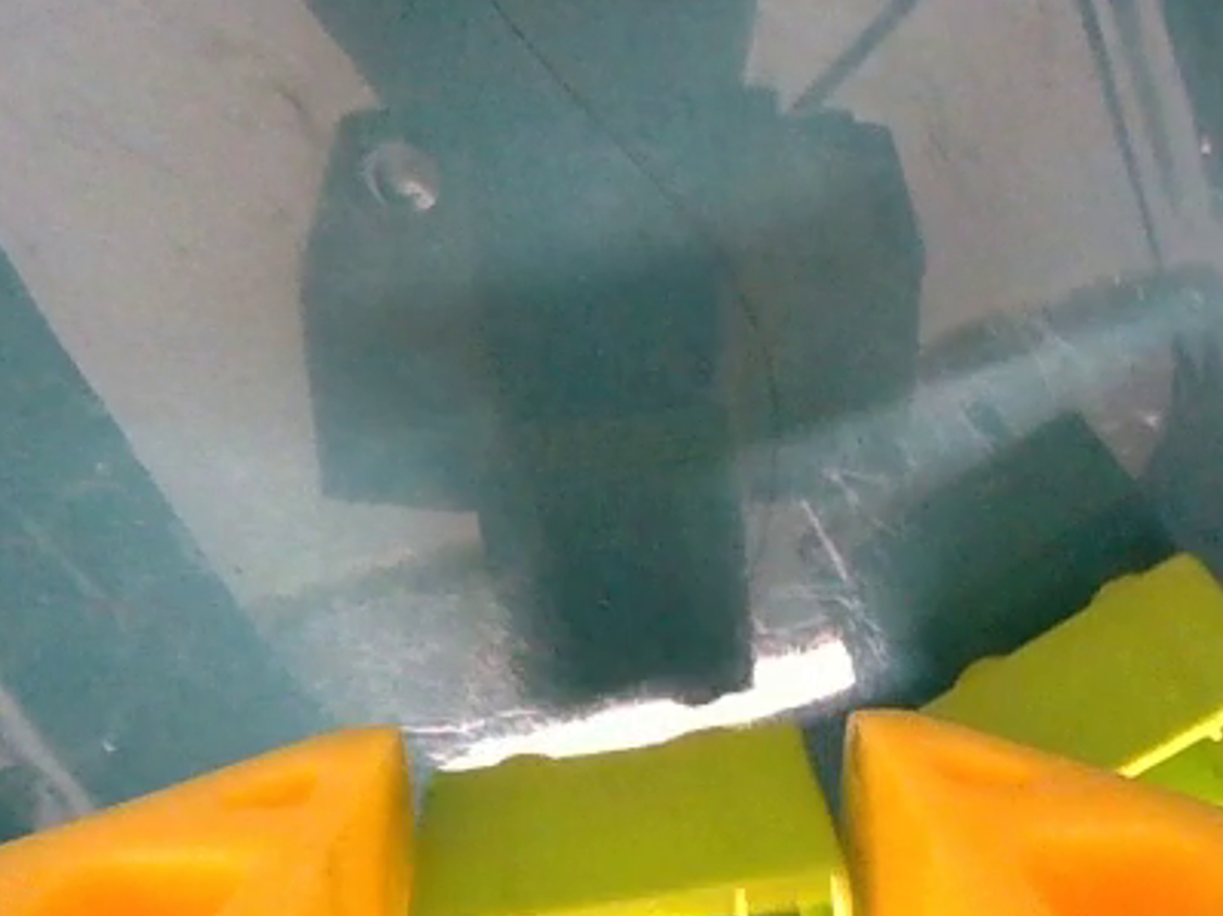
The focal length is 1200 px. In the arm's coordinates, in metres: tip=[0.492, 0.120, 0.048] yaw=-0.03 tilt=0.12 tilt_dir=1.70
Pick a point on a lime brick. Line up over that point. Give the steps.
Lime brick: at (617, 896)
Spot straight below the gripper: (627, 778)
Error right in the picture ≈ -0.001 m
Error up in the picture ≈ 0.002 m
Picture right, in the arm's axes = (cos(yaw), sin(yaw)) = (cos(-0.03), sin(-0.03)) = (1.000, -0.030)
Picture up, in the arm's axes = (-sin(yaw), cos(yaw)) = (0.030, 1.000)
Move = error right × picture right + error up × picture up = -0.001 × (1.000, -0.030) + 0.002 × (0.030, 1.000) = (-0.001, 0.002) m
Target = tip + move = (0.492, 0.120) + (-0.001, 0.002) = (0.491, 0.122) m
Distance to move = √((-0.001)² + 0.002²) = 0.002 m
Lined up before the move (within 0.02 m)? 0.002 < 0.02, so yes
